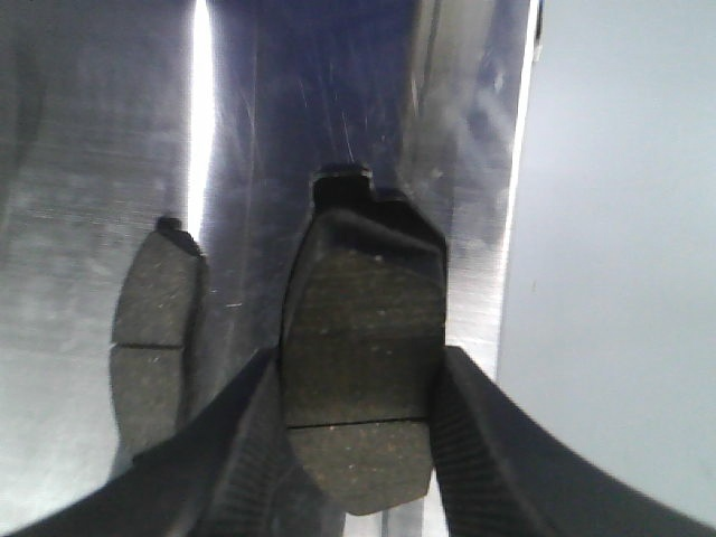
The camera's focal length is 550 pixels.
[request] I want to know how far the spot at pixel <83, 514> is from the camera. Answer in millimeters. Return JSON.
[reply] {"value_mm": 62}
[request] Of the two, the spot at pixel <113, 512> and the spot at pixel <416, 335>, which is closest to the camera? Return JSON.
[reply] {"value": "spot at pixel <113, 512>"}
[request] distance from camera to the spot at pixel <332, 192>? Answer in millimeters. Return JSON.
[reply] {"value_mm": 123}
